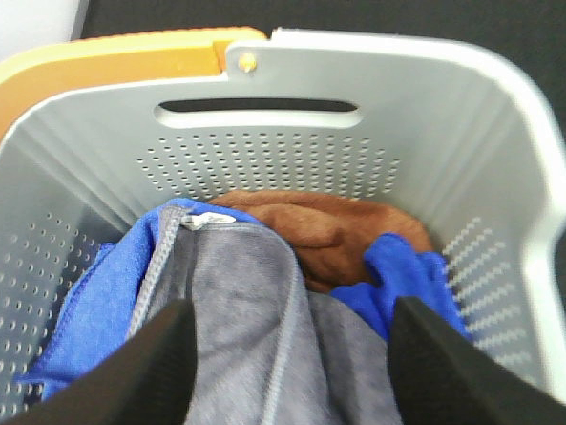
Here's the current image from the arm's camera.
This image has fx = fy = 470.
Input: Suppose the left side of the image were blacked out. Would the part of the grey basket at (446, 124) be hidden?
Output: no
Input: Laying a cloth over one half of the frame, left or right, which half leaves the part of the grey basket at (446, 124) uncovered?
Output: left
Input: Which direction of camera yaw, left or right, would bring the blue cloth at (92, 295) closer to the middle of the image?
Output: left
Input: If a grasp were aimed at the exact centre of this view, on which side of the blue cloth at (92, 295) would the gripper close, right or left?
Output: right
